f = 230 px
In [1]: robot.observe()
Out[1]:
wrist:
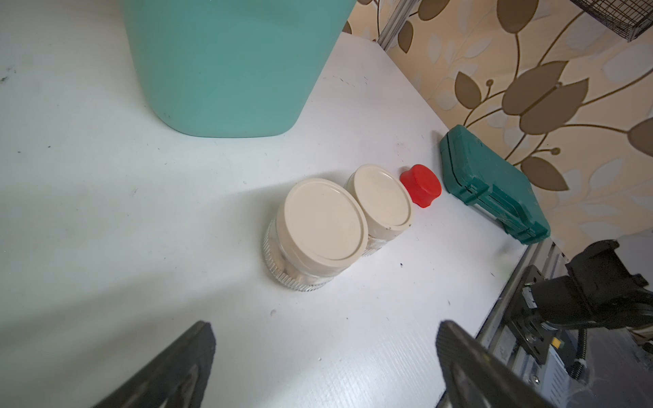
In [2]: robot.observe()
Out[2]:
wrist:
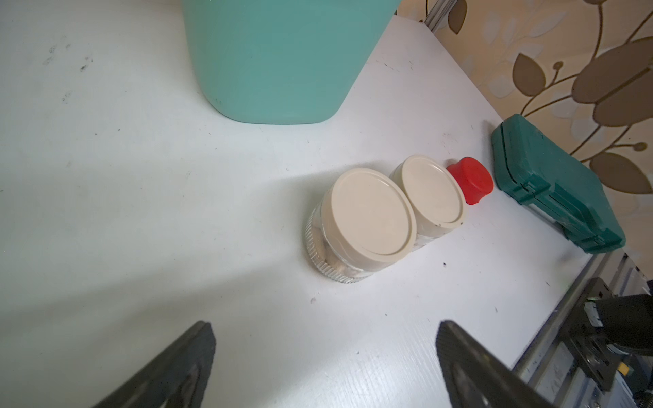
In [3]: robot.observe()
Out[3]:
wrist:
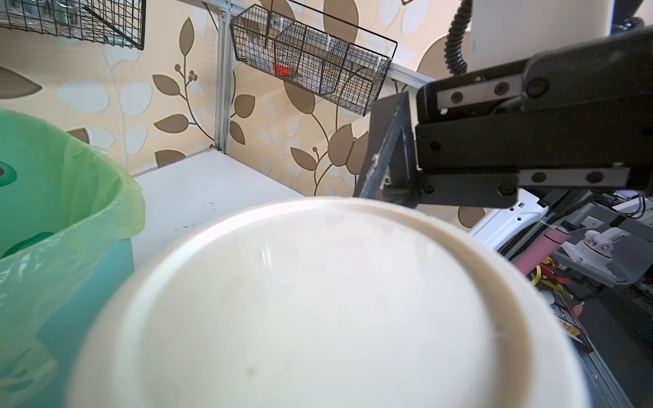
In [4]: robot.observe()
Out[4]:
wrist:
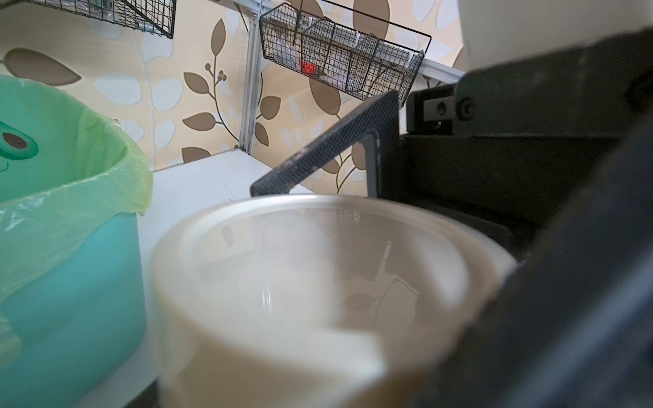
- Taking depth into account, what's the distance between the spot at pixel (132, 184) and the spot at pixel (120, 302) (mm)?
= 130
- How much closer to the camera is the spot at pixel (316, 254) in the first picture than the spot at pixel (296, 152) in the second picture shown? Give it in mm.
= 101
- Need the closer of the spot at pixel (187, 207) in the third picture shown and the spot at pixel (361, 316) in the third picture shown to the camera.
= spot at pixel (361, 316) in the third picture shown
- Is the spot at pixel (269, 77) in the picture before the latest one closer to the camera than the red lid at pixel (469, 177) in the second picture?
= No
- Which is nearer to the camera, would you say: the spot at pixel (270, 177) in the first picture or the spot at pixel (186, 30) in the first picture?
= spot at pixel (186, 30) in the first picture
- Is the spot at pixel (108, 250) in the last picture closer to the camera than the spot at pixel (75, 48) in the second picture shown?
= Yes
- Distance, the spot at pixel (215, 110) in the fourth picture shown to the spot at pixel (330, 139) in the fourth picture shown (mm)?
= 724
